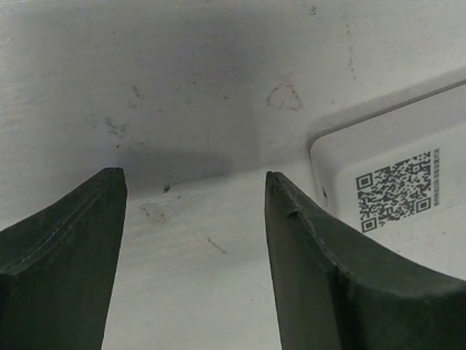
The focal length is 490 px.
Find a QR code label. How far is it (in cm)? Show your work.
Position in the image: (399, 190)
Opposite edges: (359, 205), (438, 176)
Span in the image = √((438 − 359)² + (205 − 176)²) = 84 px
Physical span ≈ 2.8 cm
Distance from the camera = focal length × physical span / span in the image = 490 × 2.8 / 84 = 16.3 cm
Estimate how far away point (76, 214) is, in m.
0.103
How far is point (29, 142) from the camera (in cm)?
14.2
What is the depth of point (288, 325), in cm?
10.1
